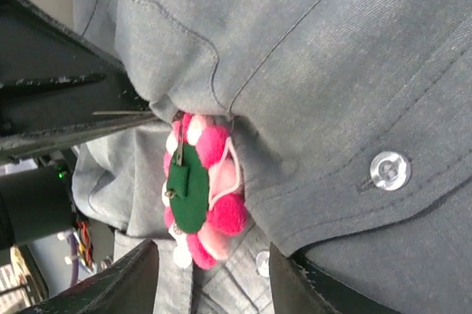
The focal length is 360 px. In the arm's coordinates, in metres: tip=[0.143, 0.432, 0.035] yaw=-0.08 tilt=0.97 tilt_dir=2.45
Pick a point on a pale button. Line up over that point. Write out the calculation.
Pale button: pixel (389, 170)
Spot straight below the gripper: (213, 242)
Gap right in the image ≈ 0.060 m
Gap up in the image ≈ 0.044 m
Image right, in the arm's axes = (cos(yaw), sin(yaw)) = (cos(-0.08), sin(-0.08)) = (0.997, -0.080)
Image up, in the arm's axes = (-sin(yaw), cos(yaw)) = (0.080, 0.997)
Move = gap right × image right + gap up × image up = 0.060 × (0.997, -0.080) + 0.044 × (0.080, 0.997) = (0.063, 0.039) m
New position = tip + move = (0.143, 0.432) + (0.063, 0.039) = (0.206, 0.471) m
Distance to move = √(0.063² + 0.039²) = 0.074 m
Lined up before moving (within 0.02 m)? 0.074 ≥ 0.02, so no
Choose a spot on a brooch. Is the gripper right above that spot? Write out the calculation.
Brooch: pixel (202, 192)
Spot straight below the gripper: (213, 242)
Gap right in the image ≈ -0.004 m
Gap up in the image ≈ 0.023 m
Image right, in the arm's axes = (cos(yaw), sin(yaw)) = (cos(-0.08), sin(-0.08)) = (0.997, -0.080)
Image up, in the arm's axes = (-sin(yaw), cos(yaw)) = (0.080, 0.997)
Move = gap right × image right + gap up × image up = -0.004 × (0.997, -0.080) + 0.023 × (0.080, 0.997) = (-0.002, 0.023) m
New position = tip + move = (0.143, 0.432) + (-0.002, 0.023) = (0.141, 0.455) m
Distance to move = √((-0.002)² + 0.023²) = 0.023 m
Lined up (within 0.02 m)? 0.023 ≥ 0.02, so no
